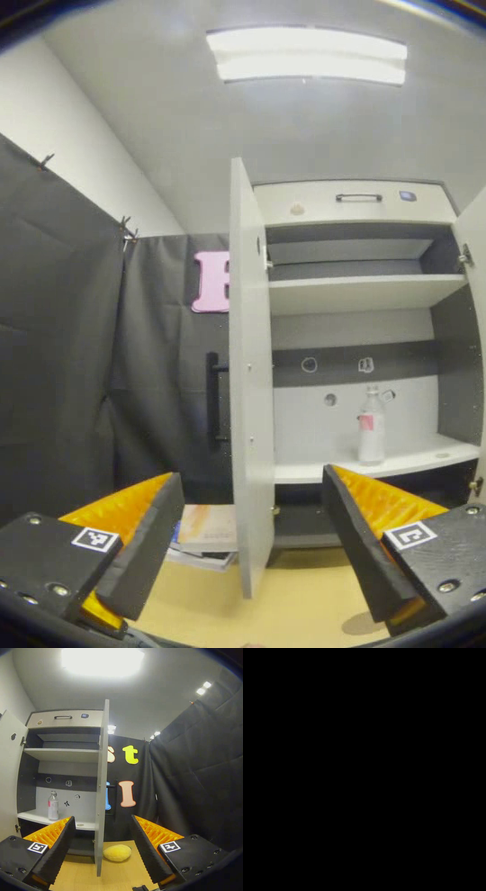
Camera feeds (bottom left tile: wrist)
The depth at the bottle seen at [53, 805] is 57 cm.
In camera coordinates, point [133, 683] has a depth of 143 cm.
Point [138, 684] lies at roughly 146 cm from the camera.
Point [187, 769] is at a depth of 84 cm.
The camera sees point [37, 750] at a depth of 54 cm.
Of point [30, 844] and point [157, 791], the lower depth value goes to point [30, 844].
The estimated depth of point [83, 825] from the camera is 59 cm.
The vector from point [30, 844] to point [133, 683] has a length of 221 cm.
